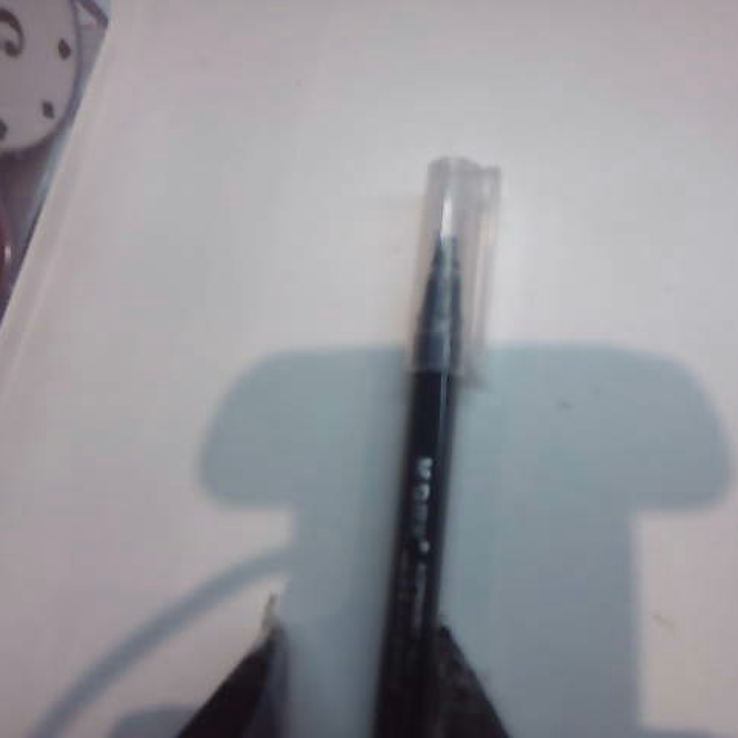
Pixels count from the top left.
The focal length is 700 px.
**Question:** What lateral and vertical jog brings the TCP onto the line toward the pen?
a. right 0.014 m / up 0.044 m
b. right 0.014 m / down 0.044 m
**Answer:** a.

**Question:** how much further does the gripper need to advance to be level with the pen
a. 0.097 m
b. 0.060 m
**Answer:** b.

